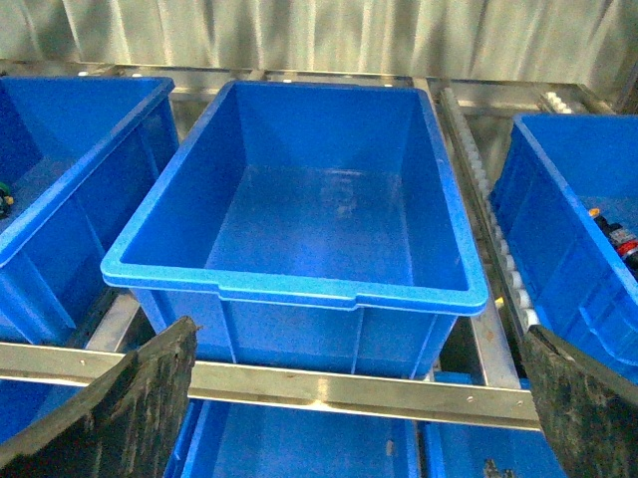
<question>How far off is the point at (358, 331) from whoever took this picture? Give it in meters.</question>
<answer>Depth: 0.390 m.</answer>
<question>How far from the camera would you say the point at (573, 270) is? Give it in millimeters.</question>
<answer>It's roughly 464 mm from the lens.</answer>
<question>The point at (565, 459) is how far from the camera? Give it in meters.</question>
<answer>Estimated at 0.089 m.</answer>
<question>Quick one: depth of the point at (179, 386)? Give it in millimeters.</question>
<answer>Around 84 mm.</answer>
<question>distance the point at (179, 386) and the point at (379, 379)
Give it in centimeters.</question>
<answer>Roughly 35.5 cm.</answer>
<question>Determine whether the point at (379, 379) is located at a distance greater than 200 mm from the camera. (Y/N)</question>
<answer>Y</answer>
